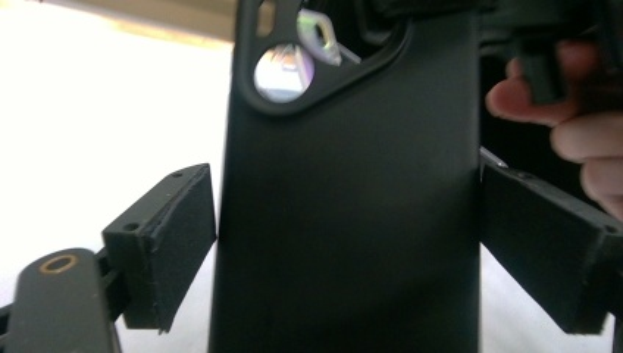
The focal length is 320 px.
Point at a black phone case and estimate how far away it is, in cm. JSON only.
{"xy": [347, 255], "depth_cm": 7.9}
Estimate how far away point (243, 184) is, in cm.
8.6
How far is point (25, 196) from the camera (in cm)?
15.4
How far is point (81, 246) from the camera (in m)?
0.148
